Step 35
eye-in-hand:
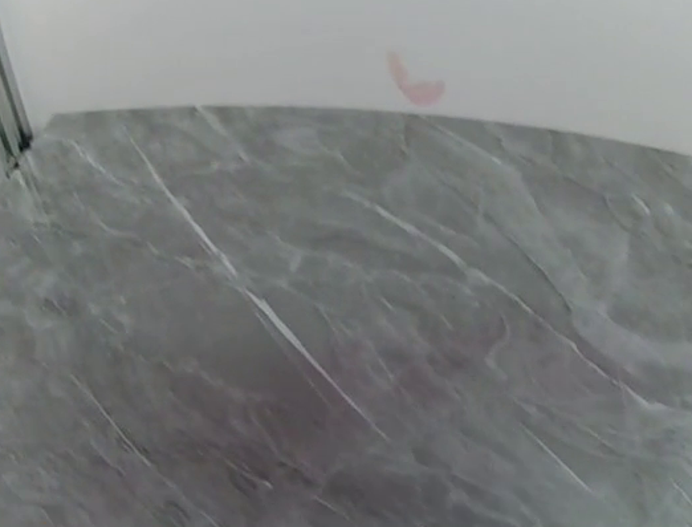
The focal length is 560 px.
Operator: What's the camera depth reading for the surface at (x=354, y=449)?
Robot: 0.286 m
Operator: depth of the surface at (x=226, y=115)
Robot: 0.483 m
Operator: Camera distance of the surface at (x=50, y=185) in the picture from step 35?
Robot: 0.419 m
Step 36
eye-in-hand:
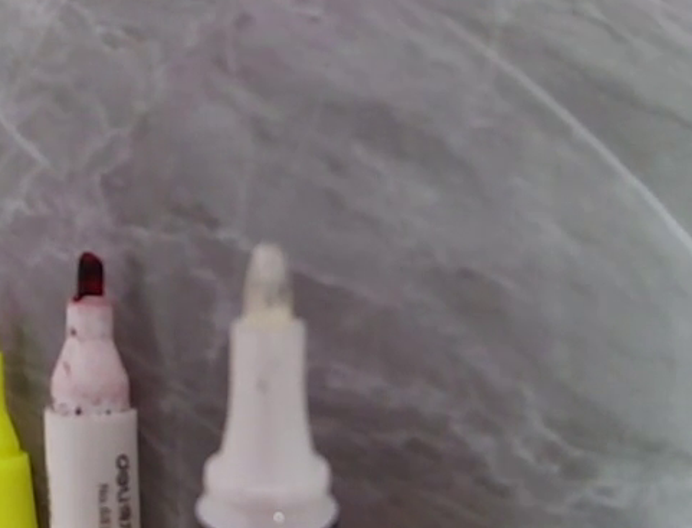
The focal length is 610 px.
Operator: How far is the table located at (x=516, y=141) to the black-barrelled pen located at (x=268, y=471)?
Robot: 0.062 m
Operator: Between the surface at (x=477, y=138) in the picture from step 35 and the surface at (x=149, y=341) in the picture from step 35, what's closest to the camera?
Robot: the surface at (x=149, y=341) in the picture from step 35
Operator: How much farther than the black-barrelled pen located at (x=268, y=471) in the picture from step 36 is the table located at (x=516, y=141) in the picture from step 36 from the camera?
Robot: 0.035 m
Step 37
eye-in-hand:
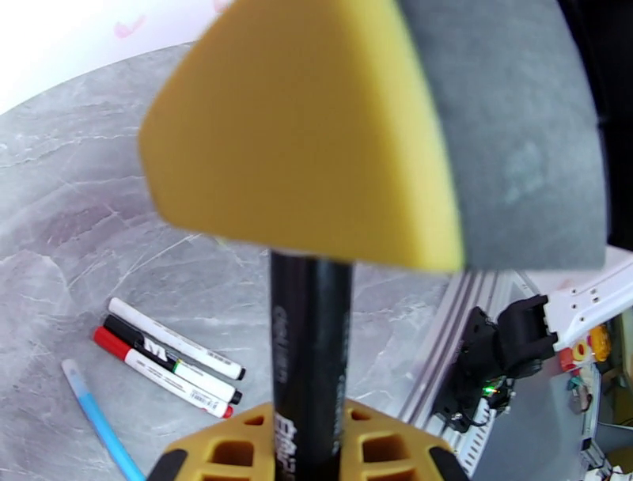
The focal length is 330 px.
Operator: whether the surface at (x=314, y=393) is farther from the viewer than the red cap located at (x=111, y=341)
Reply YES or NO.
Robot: NO
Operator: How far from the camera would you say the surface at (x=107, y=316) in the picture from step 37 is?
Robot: 0.269 m
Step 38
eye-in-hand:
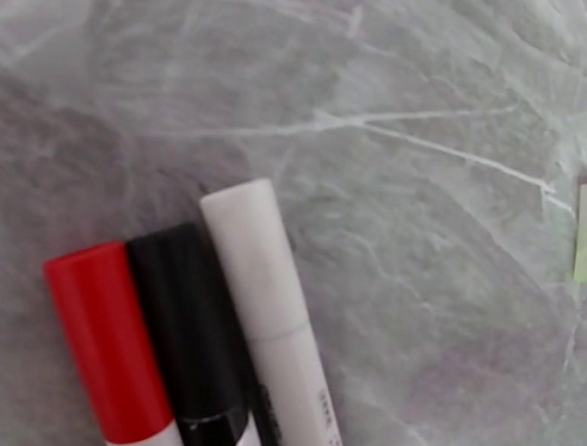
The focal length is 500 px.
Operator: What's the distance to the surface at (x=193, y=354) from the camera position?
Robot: 0.093 m
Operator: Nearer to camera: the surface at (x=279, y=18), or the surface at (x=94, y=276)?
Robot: the surface at (x=94, y=276)
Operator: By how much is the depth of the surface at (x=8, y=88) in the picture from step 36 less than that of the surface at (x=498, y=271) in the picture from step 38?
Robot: 0.041 m
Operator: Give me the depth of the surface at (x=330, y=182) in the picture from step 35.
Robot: 0.426 m
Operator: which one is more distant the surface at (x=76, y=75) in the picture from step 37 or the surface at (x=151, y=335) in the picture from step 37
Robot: the surface at (x=76, y=75) in the picture from step 37
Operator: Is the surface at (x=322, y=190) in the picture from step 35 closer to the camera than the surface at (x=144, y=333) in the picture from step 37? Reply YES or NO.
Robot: NO
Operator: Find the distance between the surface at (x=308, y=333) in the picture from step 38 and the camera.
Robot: 0.105 m
